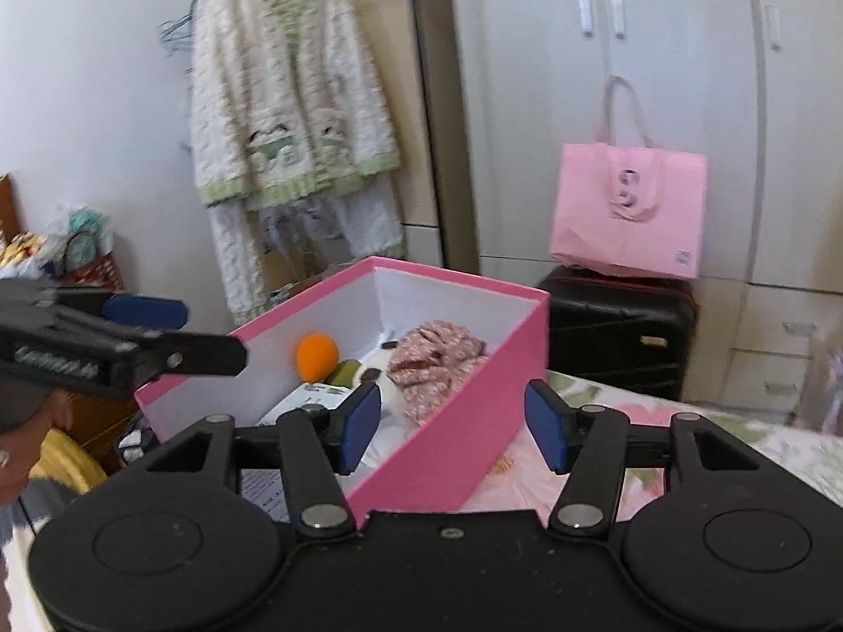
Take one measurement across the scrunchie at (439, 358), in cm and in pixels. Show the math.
Actual size: about 7.3 cm
Edges: (400, 393), (465, 328)
Size in the image = sqrt((465 - 400)^2 + (393 - 328)^2) = 92 px
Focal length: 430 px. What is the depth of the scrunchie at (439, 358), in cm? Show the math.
Distance from the camera = focal length * actual size / size in the image = 430 * 7.3 / 92 = 34.1 cm
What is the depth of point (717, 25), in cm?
64.4
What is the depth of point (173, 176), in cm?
126.7
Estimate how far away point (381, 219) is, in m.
1.295
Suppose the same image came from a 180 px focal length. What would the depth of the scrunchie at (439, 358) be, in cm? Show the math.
Distance from the camera = focal length * actual size / size in the image = 180 * 7.3 / 92 = 14.3 cm
